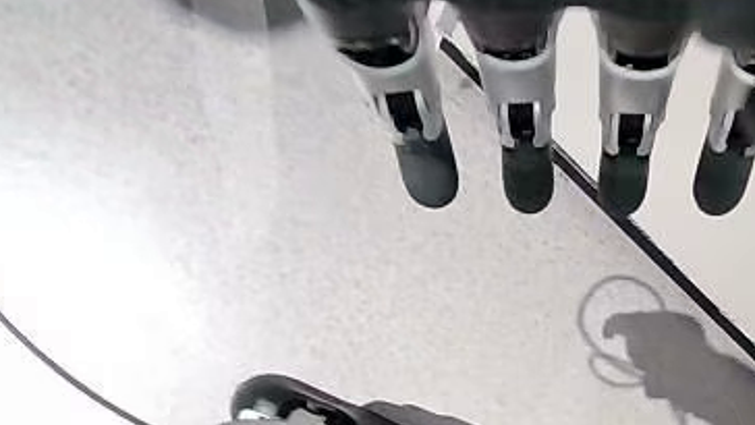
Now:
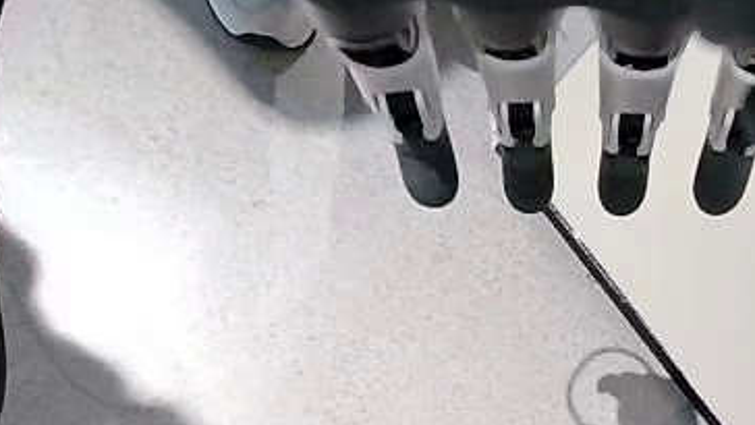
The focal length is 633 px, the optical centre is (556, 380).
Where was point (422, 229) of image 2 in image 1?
[378, 144]
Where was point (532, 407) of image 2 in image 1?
[523, 317]
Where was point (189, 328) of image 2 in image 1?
[153, 282]
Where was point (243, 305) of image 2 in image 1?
[204, 250]
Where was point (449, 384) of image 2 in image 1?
[434, 305]
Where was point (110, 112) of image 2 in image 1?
[20, 60]
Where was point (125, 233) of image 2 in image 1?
[63, 189]
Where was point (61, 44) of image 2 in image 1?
out of view
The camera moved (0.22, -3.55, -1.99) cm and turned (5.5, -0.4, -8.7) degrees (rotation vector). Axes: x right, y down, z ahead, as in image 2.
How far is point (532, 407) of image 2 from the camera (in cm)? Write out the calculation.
Same point in image 1: (523, 317)
Lens distortion: small
With the camera's turn undone = (523, 317) rotated by (-5.5, 0.4, 8.7) degrees = (533, 374)
Disparity in y = 374 - 407 = -33 px
Pixels from centre = 374 - 380 = -6 px
Depth = (focal length × move down - pixels from centre × move ahead) / disparity = (633 × (-3.55) - (-6) × (-1.99)) / (-33) = (-2247.15 - 11.94) / (-33) = -2259.09 / (-33) = 68.5 cm
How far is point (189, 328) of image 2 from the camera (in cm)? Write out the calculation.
Same point in image 1: (153, 282)
Lens distortion: too large to triangulate
Depth by eye ≈ 60.2 cm
